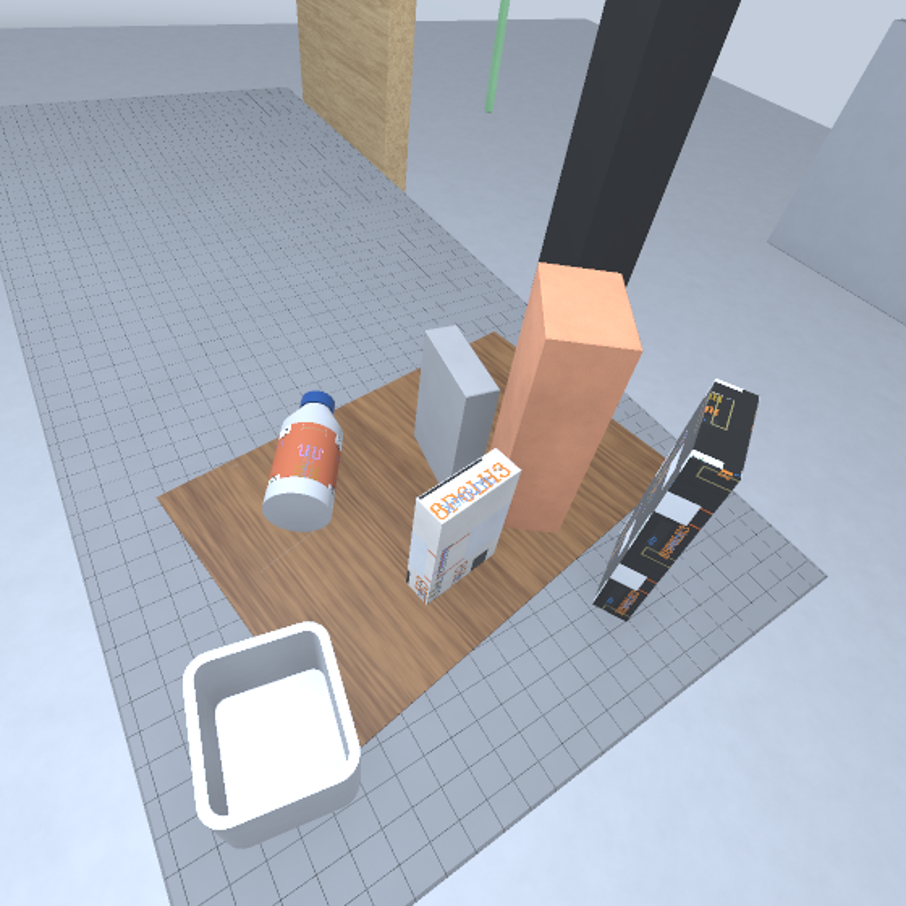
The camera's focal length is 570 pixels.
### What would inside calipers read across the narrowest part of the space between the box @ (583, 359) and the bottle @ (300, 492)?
Approx. 0.13 meters

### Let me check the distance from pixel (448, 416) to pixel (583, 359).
Approx. 0.13 meters

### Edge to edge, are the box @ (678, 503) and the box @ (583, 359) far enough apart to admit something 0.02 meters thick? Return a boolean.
True

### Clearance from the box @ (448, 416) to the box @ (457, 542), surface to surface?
Approx. 0.04 meters

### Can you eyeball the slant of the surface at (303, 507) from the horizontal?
Approx. 90 degrees

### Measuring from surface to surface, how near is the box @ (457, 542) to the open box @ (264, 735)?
Approx. 0.08 meters

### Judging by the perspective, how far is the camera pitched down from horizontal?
Approx. 48 degrees

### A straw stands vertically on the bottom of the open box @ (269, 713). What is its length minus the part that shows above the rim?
Approx. 0.06 meters

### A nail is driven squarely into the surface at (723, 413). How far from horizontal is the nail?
Approx. 90 degrees

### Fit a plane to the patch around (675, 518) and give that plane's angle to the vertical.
Approx. 0 degrees

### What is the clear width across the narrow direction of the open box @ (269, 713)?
Approx. 0.07 meters

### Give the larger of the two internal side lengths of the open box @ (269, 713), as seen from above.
Approx. 0.08 meters

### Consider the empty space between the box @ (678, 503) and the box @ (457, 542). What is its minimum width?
Approx. 0.09 meters

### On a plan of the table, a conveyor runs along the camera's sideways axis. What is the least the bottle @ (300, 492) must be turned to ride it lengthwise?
Approx. 89 degrees

